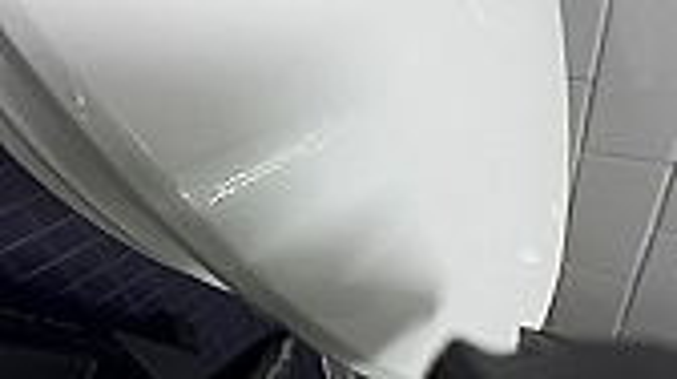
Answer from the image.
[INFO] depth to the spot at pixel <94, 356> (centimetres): 42.5
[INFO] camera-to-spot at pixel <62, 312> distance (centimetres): 58.2
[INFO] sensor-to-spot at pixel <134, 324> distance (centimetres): 68.0
